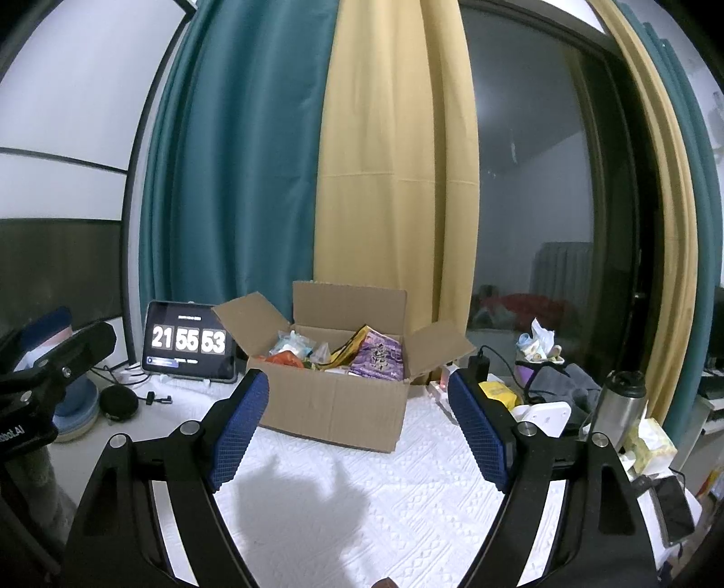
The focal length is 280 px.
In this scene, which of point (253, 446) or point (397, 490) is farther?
point (253, 446)

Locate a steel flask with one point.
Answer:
[620,402]

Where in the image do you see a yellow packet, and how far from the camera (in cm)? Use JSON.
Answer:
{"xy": [497, 391], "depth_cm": 48.0}

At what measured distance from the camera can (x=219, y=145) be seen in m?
0.557

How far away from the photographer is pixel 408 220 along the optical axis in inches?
22.84

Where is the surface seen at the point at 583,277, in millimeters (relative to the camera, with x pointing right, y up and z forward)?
(986, 82, 923)

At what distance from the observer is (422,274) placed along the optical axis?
622 mm

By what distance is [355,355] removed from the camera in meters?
0.510

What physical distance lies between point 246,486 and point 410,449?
0.874ft

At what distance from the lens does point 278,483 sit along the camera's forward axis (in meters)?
0.310

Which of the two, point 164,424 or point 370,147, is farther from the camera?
point 370,147

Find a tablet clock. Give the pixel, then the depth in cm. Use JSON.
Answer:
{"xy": [188, 339], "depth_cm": 54.7}

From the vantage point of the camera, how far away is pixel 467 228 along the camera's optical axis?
0.522 m

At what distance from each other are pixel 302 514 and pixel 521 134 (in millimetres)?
1263

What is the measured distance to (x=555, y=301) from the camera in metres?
0.959

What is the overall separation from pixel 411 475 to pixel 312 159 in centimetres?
67.4

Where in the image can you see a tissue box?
[652,444]

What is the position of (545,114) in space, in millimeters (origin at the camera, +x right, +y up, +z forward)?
(783, 757, 778)

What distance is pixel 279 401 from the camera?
40.8 centimetres

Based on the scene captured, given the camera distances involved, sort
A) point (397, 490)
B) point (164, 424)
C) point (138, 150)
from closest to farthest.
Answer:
1. point (397, 490)
2. point (164, 424)
3. point (138, 150)

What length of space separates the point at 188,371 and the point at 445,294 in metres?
0.598
